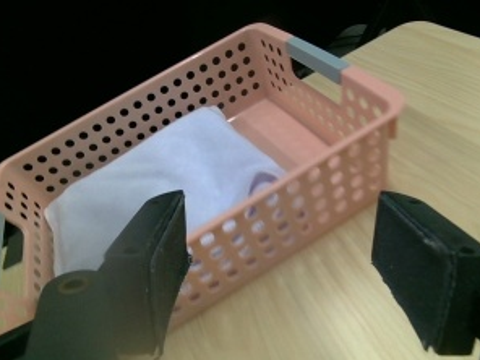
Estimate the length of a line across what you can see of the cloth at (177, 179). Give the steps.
Real span: about 19.7 cm
Opposite edges: (55, 254), (245, 138)
Apparent span = sqrt((245 - 55)^2 + (254 - 138)^2) = 223 px
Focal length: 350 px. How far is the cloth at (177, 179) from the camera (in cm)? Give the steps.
Depth = focal length * real span / apparent span = 350 * 19.7 / 223 = 30.9 cm
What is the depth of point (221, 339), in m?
0.240
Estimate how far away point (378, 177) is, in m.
0.249
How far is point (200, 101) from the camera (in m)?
0.376
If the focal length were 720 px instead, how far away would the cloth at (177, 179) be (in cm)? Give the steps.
Depth = focal length * real span / apparent span = 720 * 19.7 / 223 = 63.6 cm
